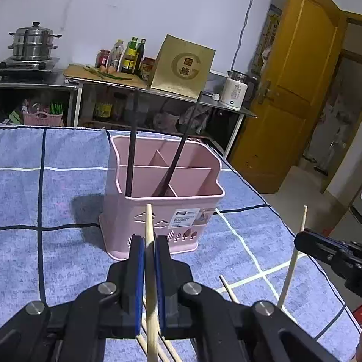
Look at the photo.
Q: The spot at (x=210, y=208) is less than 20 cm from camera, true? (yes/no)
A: no
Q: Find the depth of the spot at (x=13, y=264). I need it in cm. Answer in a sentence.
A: The spot at (x=13, y=264) is at a depth of 22.5 cm.
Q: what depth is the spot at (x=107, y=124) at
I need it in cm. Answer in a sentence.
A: The depth of the spot at (x=107, y=124) is 151.5 cm.
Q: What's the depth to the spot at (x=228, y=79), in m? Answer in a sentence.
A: Measured from the camera, the spot at (x=228, y=79) is 1.340 m away.
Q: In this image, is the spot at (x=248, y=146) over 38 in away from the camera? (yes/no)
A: yes
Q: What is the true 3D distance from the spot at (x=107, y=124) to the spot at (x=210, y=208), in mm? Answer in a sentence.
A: The 3D distance between the spot at (x=107, y=124) and the spot at (x=210, y=208) comes to 1383 mm.
